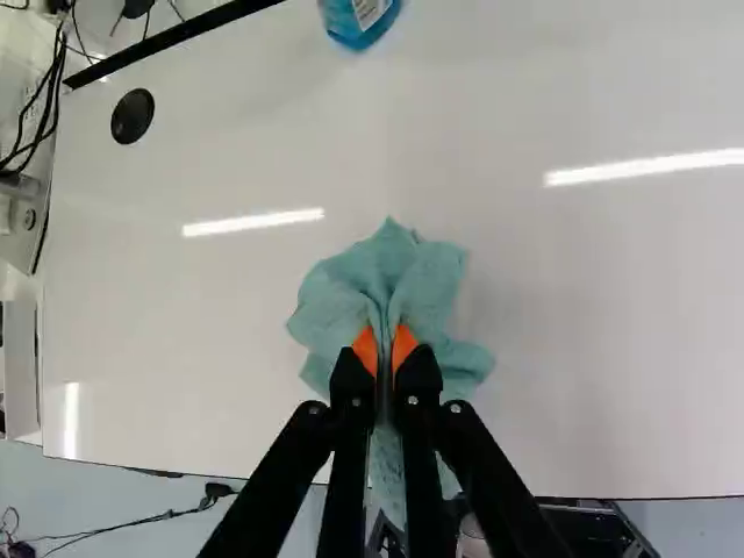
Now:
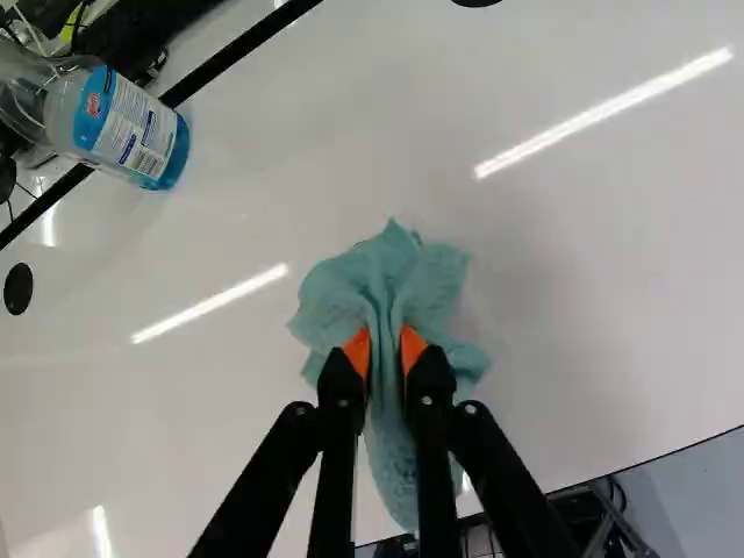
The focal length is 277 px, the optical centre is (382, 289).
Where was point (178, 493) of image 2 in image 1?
[288, 382]
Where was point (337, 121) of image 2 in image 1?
[608, 29]
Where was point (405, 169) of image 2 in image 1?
[681, 107]
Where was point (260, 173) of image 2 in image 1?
[490, 61]
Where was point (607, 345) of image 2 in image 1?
out of view
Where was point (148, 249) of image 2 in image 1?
[319, 111]
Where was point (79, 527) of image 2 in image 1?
[146, 387]
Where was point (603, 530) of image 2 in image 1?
[631, 555]
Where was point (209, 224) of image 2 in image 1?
[407, 103]
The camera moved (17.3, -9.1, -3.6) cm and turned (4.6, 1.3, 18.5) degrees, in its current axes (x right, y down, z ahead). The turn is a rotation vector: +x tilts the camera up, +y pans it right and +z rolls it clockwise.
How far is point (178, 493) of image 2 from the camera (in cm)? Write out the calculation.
Same point in image 1: (288, 382)
Lens distortion: small
Corrected for the turn = (288, 382) rotated by (-4.6, -1.3, -18.5) degrees = (317, 435)
Parallax in x = 317 - 178 = 139 px
Pixels from centre = 317 - 382 = -65 px
Depth = (focal length * move right - pixels from centre * move ahead) / parallax = (277 * 17.3 - (-65) * (-3.6)) / 139 = (4792.1 - 234) / 139 = 4558.1 / 139 = 32.8 cm
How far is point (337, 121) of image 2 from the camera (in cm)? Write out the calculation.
Same point in image 1: (608, 29)
Lens distortion: too large to triangulate
Estimated depth: about 31.1 cm
